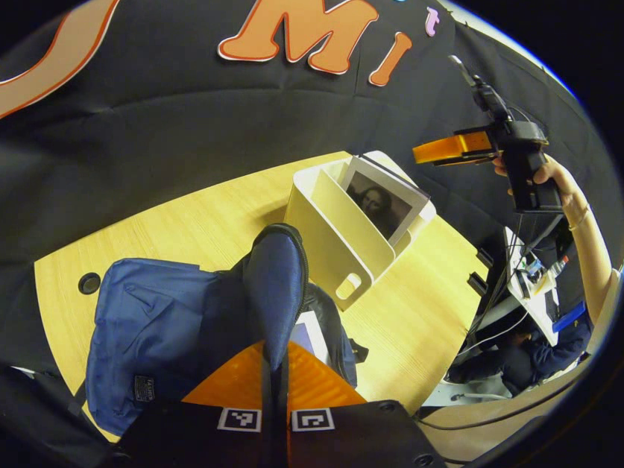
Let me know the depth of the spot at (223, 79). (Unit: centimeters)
It's about 31.5 cm away.
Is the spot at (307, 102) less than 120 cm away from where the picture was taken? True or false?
true
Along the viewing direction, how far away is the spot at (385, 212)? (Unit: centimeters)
44.5 cm.
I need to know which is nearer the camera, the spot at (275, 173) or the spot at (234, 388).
Going with the spot at (234, 388).
